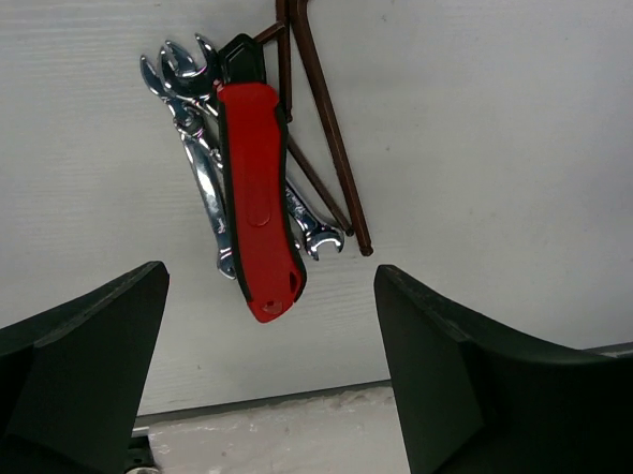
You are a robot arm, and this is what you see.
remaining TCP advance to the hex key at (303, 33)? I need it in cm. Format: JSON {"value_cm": 11.0}
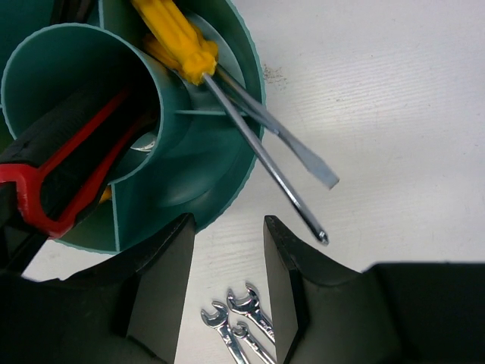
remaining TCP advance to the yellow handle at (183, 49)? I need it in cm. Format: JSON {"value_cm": 5.7}
